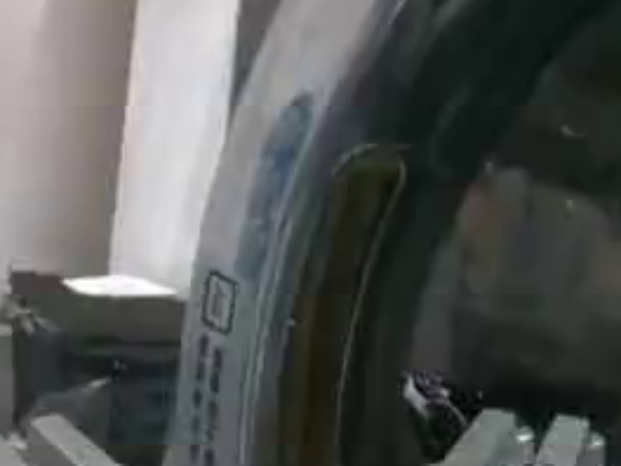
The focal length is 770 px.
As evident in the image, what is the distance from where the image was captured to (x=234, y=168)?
11.06 inches

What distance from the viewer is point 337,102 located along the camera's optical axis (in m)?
0.245

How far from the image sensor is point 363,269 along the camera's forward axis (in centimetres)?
26.4

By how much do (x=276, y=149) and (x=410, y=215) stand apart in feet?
0.165

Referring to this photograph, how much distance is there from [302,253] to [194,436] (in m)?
0.091

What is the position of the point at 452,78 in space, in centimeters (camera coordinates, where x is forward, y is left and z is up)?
(24.3, -4.3, 4.8)

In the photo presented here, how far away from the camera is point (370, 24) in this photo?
0.773 feet

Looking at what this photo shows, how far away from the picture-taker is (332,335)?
26.7 centimetres

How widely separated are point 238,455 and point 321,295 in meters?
0.065

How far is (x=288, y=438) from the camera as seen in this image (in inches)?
10.68

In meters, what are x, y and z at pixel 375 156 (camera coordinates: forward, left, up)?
(0.250, -0.020, 0.025)

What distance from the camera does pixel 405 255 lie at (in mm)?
270

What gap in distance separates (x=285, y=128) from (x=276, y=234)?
36 millimetres

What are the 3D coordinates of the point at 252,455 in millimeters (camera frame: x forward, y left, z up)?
(270, 21, -78)

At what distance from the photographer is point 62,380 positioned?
5.106 feet

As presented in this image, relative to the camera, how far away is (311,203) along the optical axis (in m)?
0.255
